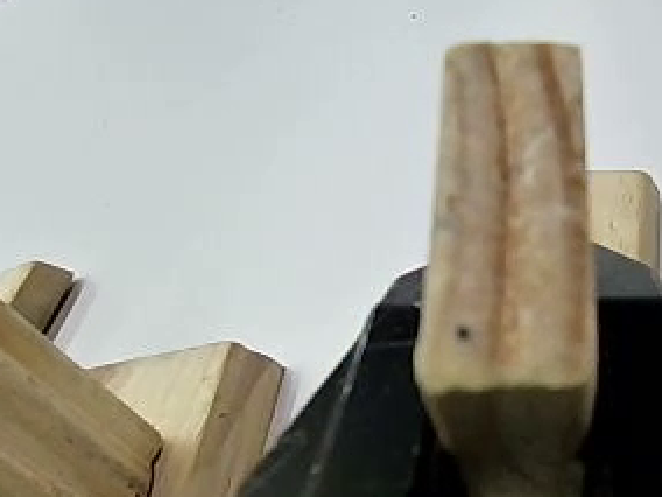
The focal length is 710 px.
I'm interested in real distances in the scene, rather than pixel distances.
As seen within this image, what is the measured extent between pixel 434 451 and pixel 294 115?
0.306 meters

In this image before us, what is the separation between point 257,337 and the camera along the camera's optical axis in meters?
0.285

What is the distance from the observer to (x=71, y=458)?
0.707 ft

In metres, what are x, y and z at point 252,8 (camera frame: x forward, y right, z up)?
(0.446, -0.045, 0.145)

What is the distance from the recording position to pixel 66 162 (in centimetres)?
47.3

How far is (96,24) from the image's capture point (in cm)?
57.2

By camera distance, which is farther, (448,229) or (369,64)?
(369,64)

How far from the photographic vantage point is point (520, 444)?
61 mm

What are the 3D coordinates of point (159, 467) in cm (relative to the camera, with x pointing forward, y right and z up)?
(23.8, -5.0, -6.7)

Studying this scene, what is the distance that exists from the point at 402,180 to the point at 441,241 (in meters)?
0.224

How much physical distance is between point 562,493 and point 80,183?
1.360 feet

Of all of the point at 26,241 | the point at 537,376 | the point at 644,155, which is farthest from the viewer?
the point at 26,241

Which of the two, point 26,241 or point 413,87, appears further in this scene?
point 26,241

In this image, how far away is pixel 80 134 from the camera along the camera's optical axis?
48.4cm

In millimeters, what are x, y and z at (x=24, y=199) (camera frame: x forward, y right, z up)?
(477, -176, 30)

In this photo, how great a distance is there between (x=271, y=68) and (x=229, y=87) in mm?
28

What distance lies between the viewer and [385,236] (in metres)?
0.272

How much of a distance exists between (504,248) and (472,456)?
0.020 metres

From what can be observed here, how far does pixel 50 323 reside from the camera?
1.251ft

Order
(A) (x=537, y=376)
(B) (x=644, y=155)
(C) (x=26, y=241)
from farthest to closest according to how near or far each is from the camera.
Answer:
(C) (x=26, y=241), (B) (x=644, y=155), (A) (x=537, y=376)

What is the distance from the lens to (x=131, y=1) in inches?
22.06

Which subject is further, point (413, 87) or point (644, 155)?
point (413, 87)

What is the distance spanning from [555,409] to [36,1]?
723 mm
